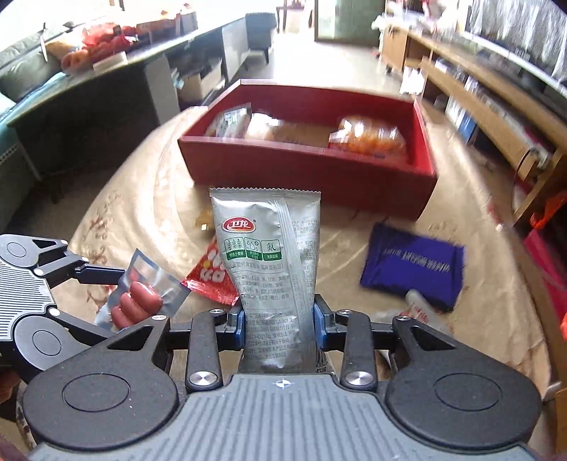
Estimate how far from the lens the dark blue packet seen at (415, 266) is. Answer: The dark blue packet seen at (415, 266) sits about 22.4 cm away.
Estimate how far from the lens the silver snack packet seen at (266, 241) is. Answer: The silver snack packet seen at (266, 241) sits about 13.0 cm away.
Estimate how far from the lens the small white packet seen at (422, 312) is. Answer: The small white packet seen at (422, 312) sits about 19.4 cm away.
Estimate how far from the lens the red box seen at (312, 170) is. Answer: The red box seen at (312, 170) sits about 25.6 cm away.
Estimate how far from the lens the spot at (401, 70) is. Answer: The spot at (401, 70) sits about 109.1 cm away.
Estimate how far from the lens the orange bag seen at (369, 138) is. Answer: The orange bag seen at (369, 138) sits about 29.5 cm away.
